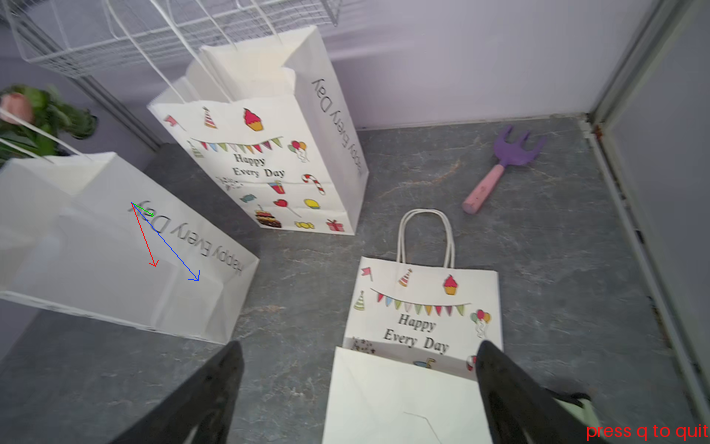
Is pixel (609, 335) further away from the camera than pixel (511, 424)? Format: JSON {"result": true}
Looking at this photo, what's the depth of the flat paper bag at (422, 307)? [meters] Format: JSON {"result_m": 0.371}
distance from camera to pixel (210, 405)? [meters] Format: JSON {"result_m": 0.078}
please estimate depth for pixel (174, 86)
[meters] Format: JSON {"result_m": 0.322}
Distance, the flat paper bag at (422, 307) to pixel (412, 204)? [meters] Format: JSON {"result_m": 0.177}
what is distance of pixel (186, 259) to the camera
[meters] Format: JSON {"result_m": 0.338}
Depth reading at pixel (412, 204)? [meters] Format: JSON {"result_m": 0.468}
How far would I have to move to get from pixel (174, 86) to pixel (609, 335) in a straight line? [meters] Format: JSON {"result_m": 0.624}
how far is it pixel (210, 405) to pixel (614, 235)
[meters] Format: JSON {"result_m": 0.512}
